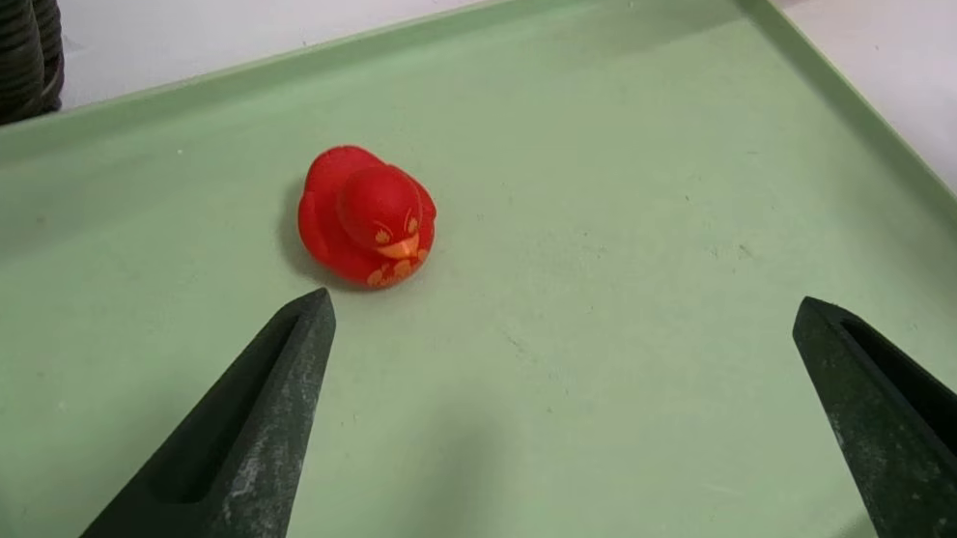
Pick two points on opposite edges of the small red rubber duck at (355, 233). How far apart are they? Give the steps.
True span ≈ 4.0 cm
Edges: (335, 271), (394, 166)
Span in the image = √((394 − 335)² + (271 − 166)²) = 120 px
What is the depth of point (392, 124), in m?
0.253
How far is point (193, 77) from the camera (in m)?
0.231
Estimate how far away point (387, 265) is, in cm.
20.3
